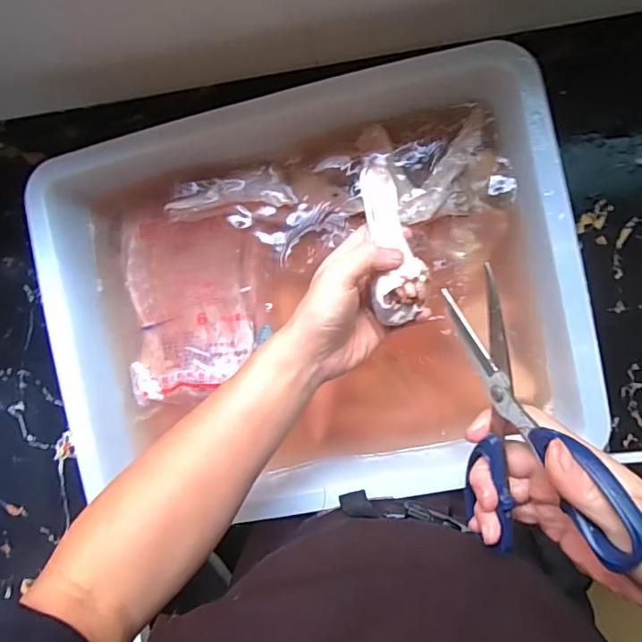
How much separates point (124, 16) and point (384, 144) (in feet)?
1.05

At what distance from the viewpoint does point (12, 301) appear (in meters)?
0.64

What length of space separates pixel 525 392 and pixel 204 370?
1.095 ft

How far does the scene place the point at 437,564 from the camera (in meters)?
0.30

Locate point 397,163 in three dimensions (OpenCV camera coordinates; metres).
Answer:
(0.075, -0.155, 0.501)

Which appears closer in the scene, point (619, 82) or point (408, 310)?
point (408, 310)

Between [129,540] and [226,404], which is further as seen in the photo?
[226,404]

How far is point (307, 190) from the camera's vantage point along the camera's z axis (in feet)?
1.75

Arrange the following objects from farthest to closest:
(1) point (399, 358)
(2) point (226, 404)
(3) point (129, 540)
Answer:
1. (1) point (399, 358)
2. (2) point (226, 404)
3. (3) point (129, 540)

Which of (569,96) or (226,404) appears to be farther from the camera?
(569,96)

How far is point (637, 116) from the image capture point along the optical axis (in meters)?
0.56

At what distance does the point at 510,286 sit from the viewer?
1.692 ft

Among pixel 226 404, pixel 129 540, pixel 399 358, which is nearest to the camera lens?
pixel 129 540

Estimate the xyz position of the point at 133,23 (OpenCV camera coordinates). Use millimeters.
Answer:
(-207, -328, 563)

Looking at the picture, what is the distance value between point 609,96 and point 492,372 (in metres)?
0.43

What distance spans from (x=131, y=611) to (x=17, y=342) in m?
0.44

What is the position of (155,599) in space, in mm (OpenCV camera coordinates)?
(-109, 184, 337)

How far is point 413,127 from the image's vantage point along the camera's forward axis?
19.69 inches

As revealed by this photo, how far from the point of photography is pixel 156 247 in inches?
21.43

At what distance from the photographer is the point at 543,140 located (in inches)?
17.08

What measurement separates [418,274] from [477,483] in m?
0.15

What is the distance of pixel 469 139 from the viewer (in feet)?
1.63

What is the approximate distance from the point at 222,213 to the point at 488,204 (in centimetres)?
27.0
